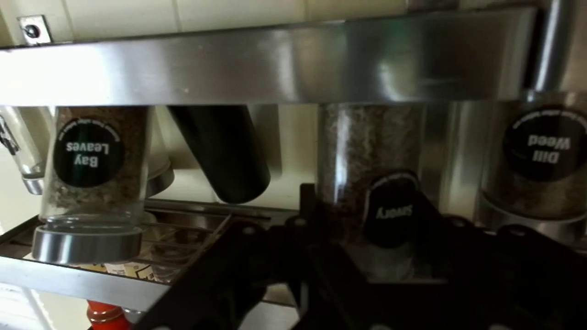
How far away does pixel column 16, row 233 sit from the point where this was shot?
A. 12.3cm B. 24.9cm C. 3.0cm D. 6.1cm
B.
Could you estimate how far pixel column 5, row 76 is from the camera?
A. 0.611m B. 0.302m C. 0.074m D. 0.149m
D.
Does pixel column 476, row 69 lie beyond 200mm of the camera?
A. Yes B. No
B.
